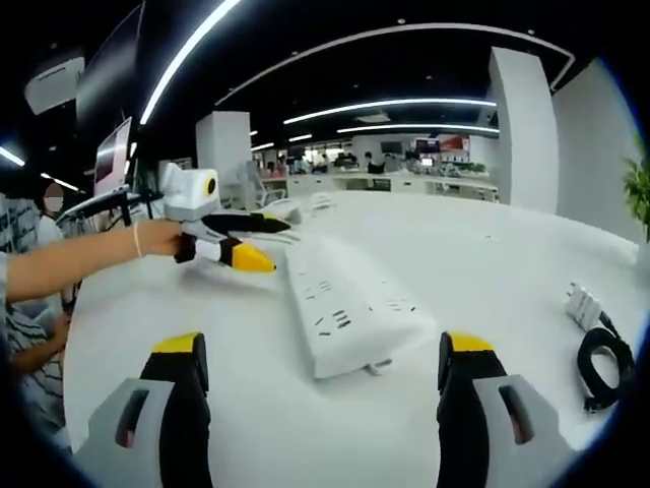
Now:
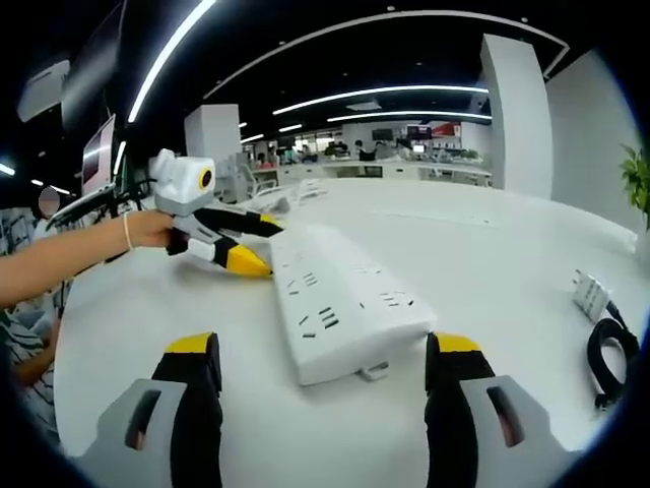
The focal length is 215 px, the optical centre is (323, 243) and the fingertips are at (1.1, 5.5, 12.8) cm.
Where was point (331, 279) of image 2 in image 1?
[343, 286]
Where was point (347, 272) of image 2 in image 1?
[358, 281]
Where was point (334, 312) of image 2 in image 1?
[347, 314]
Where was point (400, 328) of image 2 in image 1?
[404, 330]
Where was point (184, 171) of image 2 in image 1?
[191, 181]
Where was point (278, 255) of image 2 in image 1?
[293, 264]
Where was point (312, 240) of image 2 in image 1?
[324, 250]
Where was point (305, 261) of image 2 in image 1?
[318, 270]
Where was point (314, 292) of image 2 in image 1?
[328, 297]
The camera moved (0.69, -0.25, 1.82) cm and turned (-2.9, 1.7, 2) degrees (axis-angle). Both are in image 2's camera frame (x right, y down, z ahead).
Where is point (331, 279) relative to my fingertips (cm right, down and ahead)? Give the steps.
Match in image 1: (343, 286)
Lens distortion: small
Corrected for the turn = (343, 286) rotated by (2.9, -1.7, -2) degrees = (338, 274)
Disparity in x = 338 - 331 = 7 px, too small to triangulate
Depth by eye: about 16.9 cm
Right of the camera = (x - centre x) * depth / focal length = (331 - 323) * 16.9 / 215 = 0.6 cm
Down from the camera = (y - centre y) * depth / focal length = (279 - 243) * 16.9 / 215 = 2.8 cm
From the fingertips = (right, down, depth) - fingertips = (0.6, 2.8, 16.9) - (1.1, 5.5, 12.8) = (-0.5, -2.7, 4.1) cm
If I closed now, would that point be between the fingertips? no
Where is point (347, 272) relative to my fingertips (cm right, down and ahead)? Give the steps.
Match in image 1: (358, 281)
Lens distortion: small
Corrected for the turn = (358, 281) rotated by (2.9, -1.7, -2) degrees = (352, 269)
Disparity in x = 352 - 347 = 5 px, too small to triangulate
Depth by eye: about 17.3 cm
Right of the camera = (x - centre x) * depth / focal length = (347 - 323) * 17.3 / 215 = 1.9 cm
Down from the camera = (y - centre y) * depth / focal length = (272 - 243) * 17.3 / 215 = 2.3 cm
From the fingertips = (right, down, depth) - fingertips = (1.9, 2.3, 17.3) - (1.1, 5.5, 12.8) = (0.8, -3.2, 4.5) cm
If I closed now, would that point be between the fingertips? no
